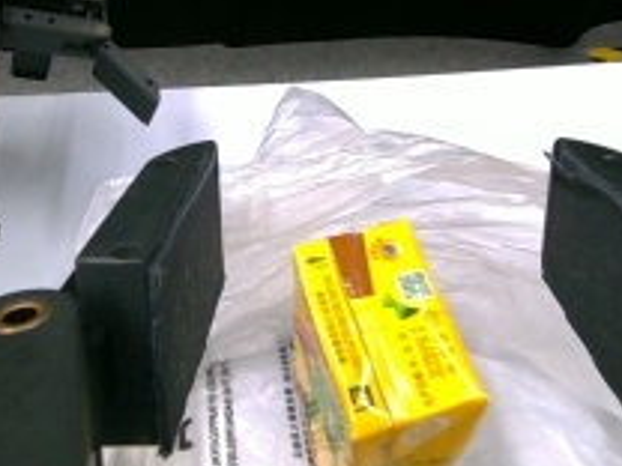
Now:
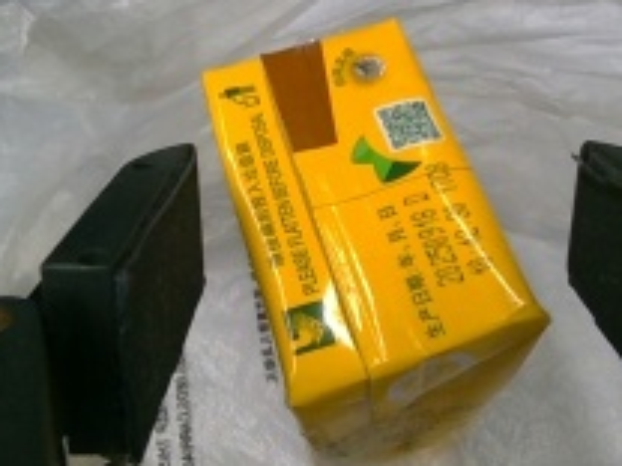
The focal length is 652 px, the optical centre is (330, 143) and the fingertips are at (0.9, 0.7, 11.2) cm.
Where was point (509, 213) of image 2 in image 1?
[473, 340]
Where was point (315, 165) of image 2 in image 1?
[362, 307]
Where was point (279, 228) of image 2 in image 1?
[343, 343]
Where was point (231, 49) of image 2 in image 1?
[298, 225]
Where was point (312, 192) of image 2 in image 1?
[361, 323]
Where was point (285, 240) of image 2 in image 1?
[347, 349]
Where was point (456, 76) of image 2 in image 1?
[439, 246]
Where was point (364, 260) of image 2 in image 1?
[390, 362]
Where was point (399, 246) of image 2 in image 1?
[409, 355]
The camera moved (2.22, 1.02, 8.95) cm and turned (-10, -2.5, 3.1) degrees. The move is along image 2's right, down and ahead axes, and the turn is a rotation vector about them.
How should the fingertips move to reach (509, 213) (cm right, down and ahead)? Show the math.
Match in image 1: (473, 340)
Lens distortion: small
Without the rotation = (473, 340) rotated by (10, 2.5, -3.1) degrees = (505, 214)
Parallax in x = 505 − 509 = -4 px, too small to triangulate
Estimated depth ≈ 20.6 cm
Right of the camera = (x − centre x) × depth / focal length = (509 − 330) × 20.6 / 652 = 5.7 cm
Down from the camera = (y − centre y) × depth / focal length = (213 − 143) × 20.6 / 652 = 2.2 cm
From the fingertips = (right, down, depth) − fingertips = (5.7, 2.2, 20.6) − (0.9, 0.7, 11.2) = (4.8, 1.5, 9.4) cm
Is that point where the fingertips would close? no
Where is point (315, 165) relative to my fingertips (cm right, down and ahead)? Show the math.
Match in image 1: (362, 307)
Lens distortion: small
Without the rotation = (362, 307) rotated by (10, 2.5, -3.1) degrees = (395, 188)
Parallax in x = 395 − 315 = 80 px
Pixels from centre = 395 − 330 = 65 px
Depth = (focal length × move right − pixels from centre × move ahead) / parallax = (652 × 2.22 − 65 × 8.95) / 80 = (1447.44 − 581.75) / 80 = 865.69 / 80 = 10.8 cm
Right of the camera = (x − centre x) × depth / focal length = (315 − 330) × 10.8 / 652 = -0.2 cm
Down from the camera = (y − centre y) × depth / focal length = (165 − 143) × 10.8 / 652 = 0.4 cm
From the fingertips = (right, down, depth) − fingertips = (-0.2, 0.4, 10.8) − (0.9, 0.7, 11.2) = (-1.1, -0.3, -0.4) cm
Is that point where the fingertips would close? yes
